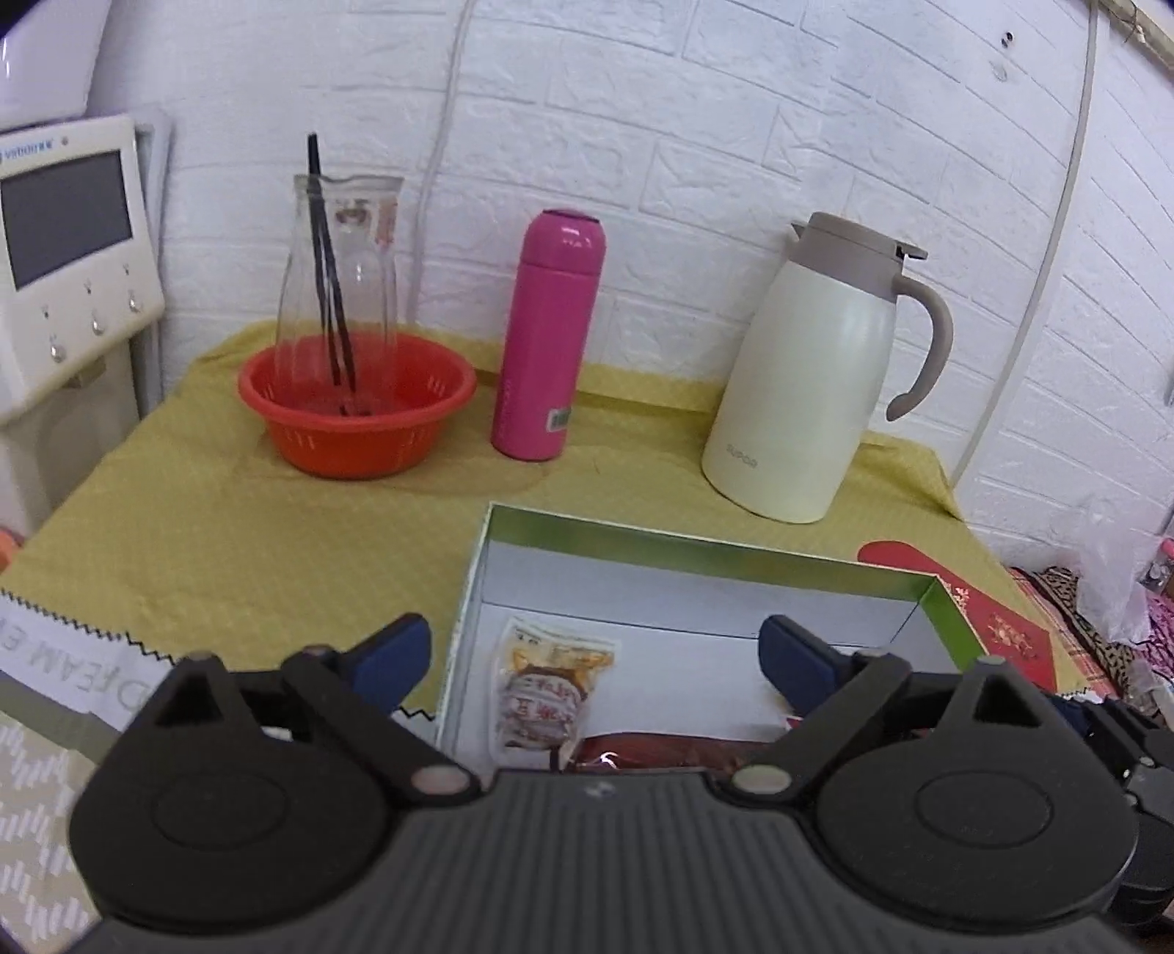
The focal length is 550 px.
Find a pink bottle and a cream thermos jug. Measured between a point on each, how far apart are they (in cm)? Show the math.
Pink bottle: pixel (564, 246), depth ~ 36.0 cm
Cream thermos jug: pixel (813, 359), depth ~ 39.6 cm
Difference in the image plane ~ 20.3 cm
Depth difference = 39.6 - 36.0 = 3.6 cm
Straight-line distance = sqrt(difference in the image plane**2 + depth difference**2) = sqrt(20.3**2 + 3.6**2) = 20.6 cm
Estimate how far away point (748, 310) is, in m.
0.482
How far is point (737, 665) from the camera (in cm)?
29.7
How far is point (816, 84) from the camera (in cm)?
36.3
